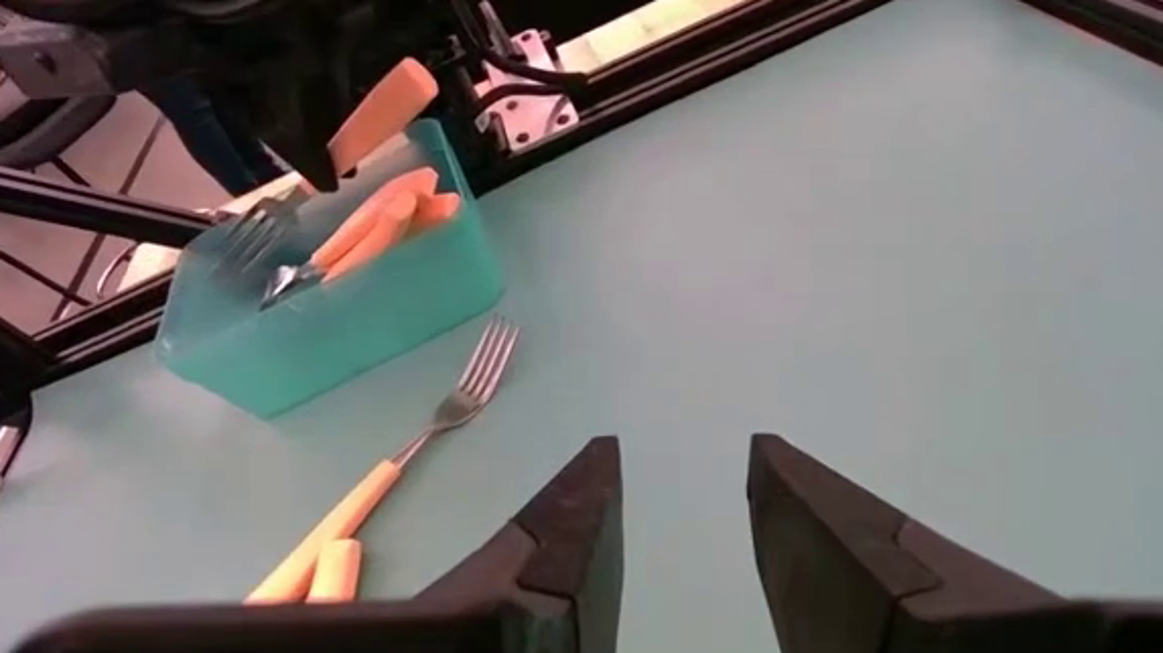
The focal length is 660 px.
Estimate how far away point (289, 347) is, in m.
0.364
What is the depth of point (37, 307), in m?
0.491
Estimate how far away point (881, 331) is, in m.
0.283
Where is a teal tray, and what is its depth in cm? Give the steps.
Pixel: (275, 355)
Endpoints: (166, 364), (474, 204)
Size in pixels = √((474 - 166)² + (364 - 204)²) = 347 px
True size ≈ 18.5 cm
Depth = focal length · true size / size in pixels = 660 · 18.5 / 347 = 35.2 cm
